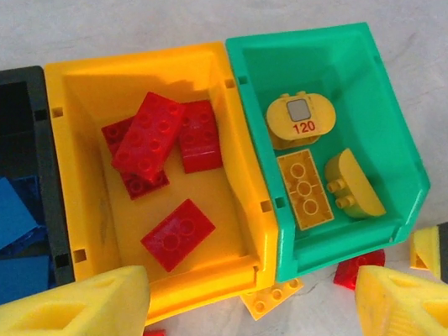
Where the yellow-orange bin located at column 92, row 93 is the reference, is the yellow-orange lego located at column 303, row 186 right or left of it in the photo?
A) right B) left
=> A
Which horizontal direction in the frame leads the blue lego located at column 14, row 278 to the yellow-orange lego located at column 303, row 186?
A) right B) left
=> A
In the image, should the blue lego located at column 14, row 278 move up or down to reach the yellow-orange bin located at column 92, row 93?
A) down B) up
=> B
Starting from the yellow-orange lego located at column 303, row 186, which way in the image do you go to reach the blue lego located at column 14, row 278: up or down?
A) up B) down
=> B
